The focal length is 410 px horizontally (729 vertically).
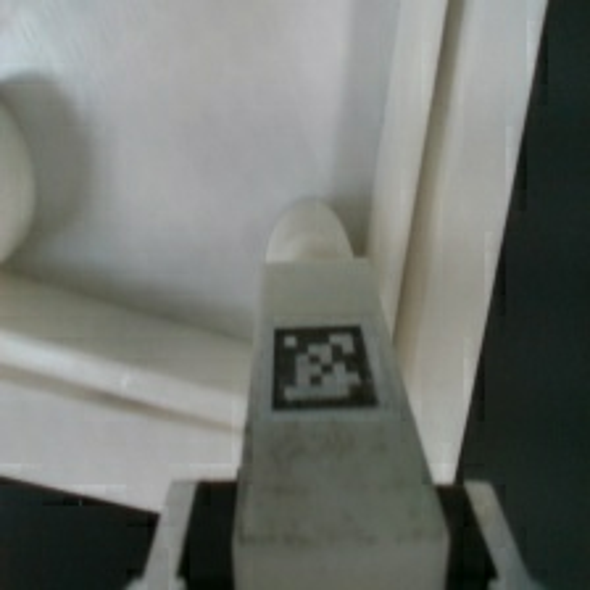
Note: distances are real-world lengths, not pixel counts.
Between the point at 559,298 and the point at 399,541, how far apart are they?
0.440 ft

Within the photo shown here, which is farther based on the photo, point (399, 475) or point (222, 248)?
point (222, 248)

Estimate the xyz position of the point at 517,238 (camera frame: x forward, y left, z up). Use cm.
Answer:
(15.6, -8.2, 1.1)

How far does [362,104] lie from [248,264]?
0.052 m

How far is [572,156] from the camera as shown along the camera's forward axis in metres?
0.151

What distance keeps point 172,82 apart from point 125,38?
17 millimetres

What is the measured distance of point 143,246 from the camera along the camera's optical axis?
5.97 inches

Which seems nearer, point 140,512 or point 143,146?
point 143,146

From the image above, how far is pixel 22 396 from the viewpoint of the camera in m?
0.136

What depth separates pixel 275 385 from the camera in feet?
0.258

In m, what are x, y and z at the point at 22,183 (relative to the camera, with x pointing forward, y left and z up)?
(0.141, 0.093, 0.020)

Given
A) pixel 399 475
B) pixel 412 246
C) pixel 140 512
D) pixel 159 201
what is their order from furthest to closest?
pixel 140 512 → pixel 159 201 → pixel 412 246 → pixel 399 475

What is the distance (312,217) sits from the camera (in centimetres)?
14.1

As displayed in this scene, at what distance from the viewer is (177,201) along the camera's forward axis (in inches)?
5.86

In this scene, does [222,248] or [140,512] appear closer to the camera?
[222,248]

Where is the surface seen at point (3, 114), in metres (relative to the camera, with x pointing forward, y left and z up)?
(0.139, 0.099, 0.033)

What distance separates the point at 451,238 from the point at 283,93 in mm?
62

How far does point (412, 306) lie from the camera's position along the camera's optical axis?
132 millimetres

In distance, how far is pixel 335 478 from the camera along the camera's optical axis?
6.6cm

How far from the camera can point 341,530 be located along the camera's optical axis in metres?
0.062

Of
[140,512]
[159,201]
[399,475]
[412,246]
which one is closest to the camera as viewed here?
[399,475]

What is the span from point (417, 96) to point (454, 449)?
6.8 centimetres

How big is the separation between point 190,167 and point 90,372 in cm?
5.0
